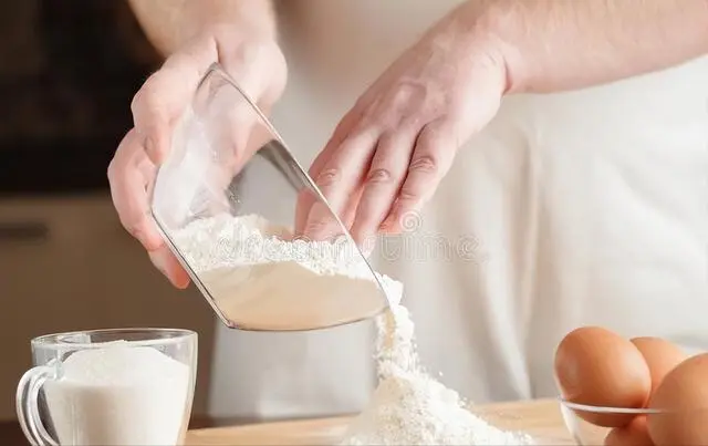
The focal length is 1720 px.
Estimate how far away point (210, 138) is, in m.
0.925
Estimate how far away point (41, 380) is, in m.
0.951
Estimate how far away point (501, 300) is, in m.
1.273
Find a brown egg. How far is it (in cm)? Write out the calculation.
Position in the image: (602, 374)
Edges: (565, 336), (637, 407)
Apparent size = √((637 − 565)² + (407 − 336)²) = 101 px
Real size ≈ 5.5 cm
Distance from the camera = focal length × real size / apparent size = 1720 × 5.5 / 101 = 93.7 cm
